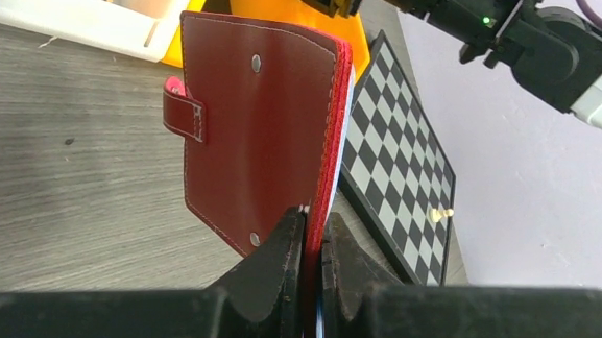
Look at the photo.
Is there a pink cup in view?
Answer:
Nope.
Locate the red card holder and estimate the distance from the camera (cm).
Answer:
<257, 145>, 15.7 cm
